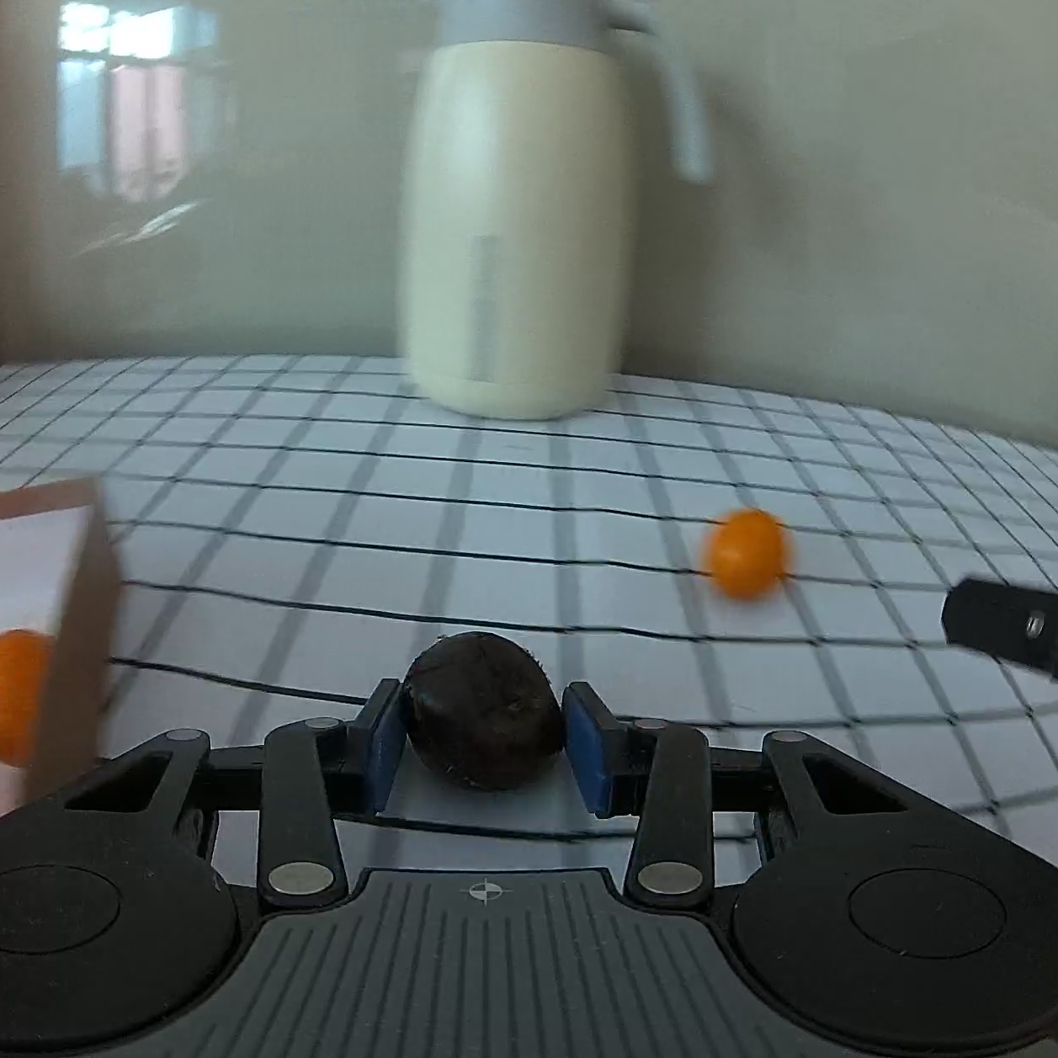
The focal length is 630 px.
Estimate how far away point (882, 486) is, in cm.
32.2
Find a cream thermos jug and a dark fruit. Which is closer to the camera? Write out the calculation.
Cream thermos jug: at (521, 151), depth ≈ 27.6 cm
Dark fruit: at (479, 706), depth ≈ 13.4 cm
Depths: 13.4 < 27.6
Closer to the camera: dark fruit
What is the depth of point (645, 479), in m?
0.308
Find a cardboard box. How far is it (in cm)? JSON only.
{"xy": [7, 566], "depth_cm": 18.7}
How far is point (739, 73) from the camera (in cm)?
33.6
